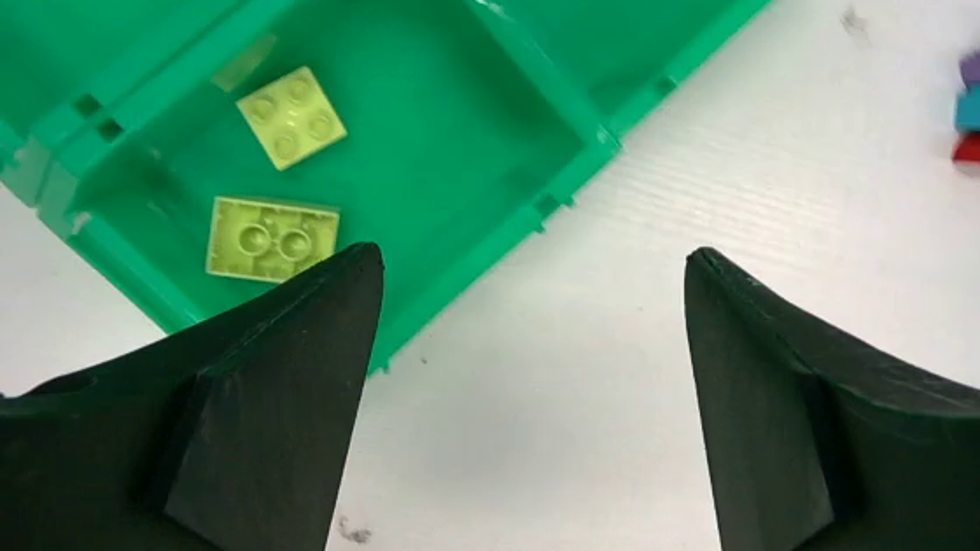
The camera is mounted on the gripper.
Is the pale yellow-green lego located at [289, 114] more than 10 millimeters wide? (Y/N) Y
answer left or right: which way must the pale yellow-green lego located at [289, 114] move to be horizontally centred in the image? right
